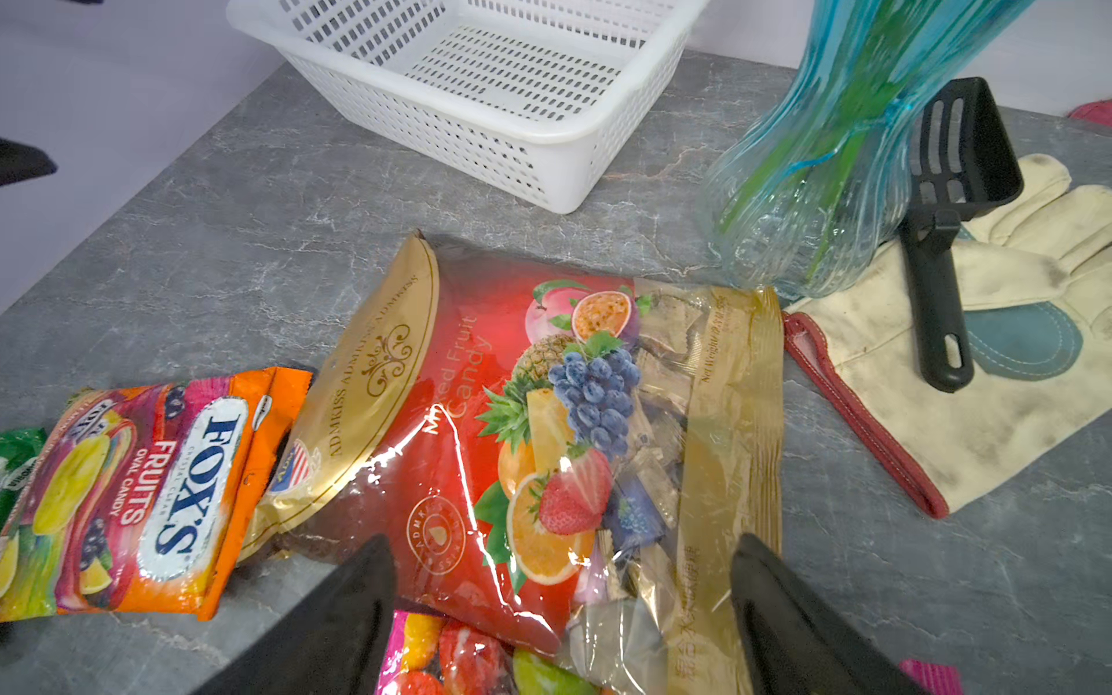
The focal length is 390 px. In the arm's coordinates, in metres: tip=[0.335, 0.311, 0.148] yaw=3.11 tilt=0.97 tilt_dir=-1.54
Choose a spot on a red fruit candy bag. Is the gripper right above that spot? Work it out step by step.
Red fruit candy bag: at (470, 423)
Where the gripper would land: (578, 567)
Gap right in the image ≈ -0.051 m
Gap up in the image ≈ 0.057 m
Image right, in the arm's axes = (cos(yaw), sin(yaw)) = (cos(3.11), sin(3.11)) = (-1.000, 0.032)
Image up, in the arm's axes = (-sin(yaw), cos(yaw)) = (-0.032, -1.000)
Move = gap right · image right + gap up · image up = -0.051 · (-1.000, 0.032) + 0.057 · (-0.032, -1.000) = (0.049, -0.059) m
New position = tip + move = (0.335, 0.311) + (0.049, -0.059) = (0.384, 0.252) m
Distance to move = √(0.049² + (-0.059)²) = 0.077 m
Lined up (within 0.02 m)? 0.077 ≥ 0.02, so no
